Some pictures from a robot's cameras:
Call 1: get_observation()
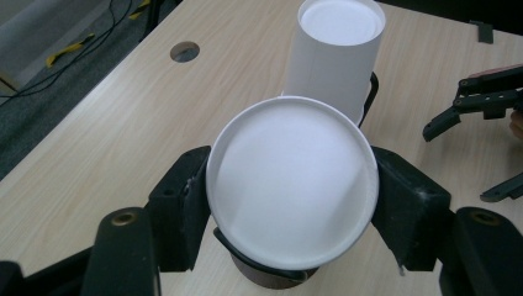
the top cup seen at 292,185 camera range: 0.087 meters
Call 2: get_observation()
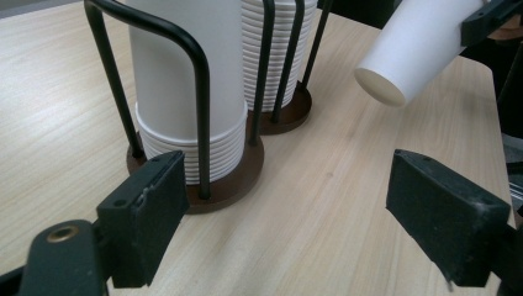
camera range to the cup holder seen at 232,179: 0.200 meters
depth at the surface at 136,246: 0.065 meters
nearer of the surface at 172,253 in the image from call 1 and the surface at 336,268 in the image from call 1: The surface at 172,253 in the image from call 1
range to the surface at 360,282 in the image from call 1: 0.271 meters
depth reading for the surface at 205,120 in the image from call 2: 0.132 meters
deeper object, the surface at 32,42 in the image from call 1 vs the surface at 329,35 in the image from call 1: The surface at 32,42 in the image from call 1
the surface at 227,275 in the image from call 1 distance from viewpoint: 0.279 meters
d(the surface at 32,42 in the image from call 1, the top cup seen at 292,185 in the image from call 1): 1.818 meters
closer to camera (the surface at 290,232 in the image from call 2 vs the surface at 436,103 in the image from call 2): The surface at 290,232 in the image from call 2
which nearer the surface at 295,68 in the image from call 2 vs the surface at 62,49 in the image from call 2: The surface at 295,68 in the image from call 2
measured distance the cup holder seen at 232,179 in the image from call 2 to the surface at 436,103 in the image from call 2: 0.290 meters
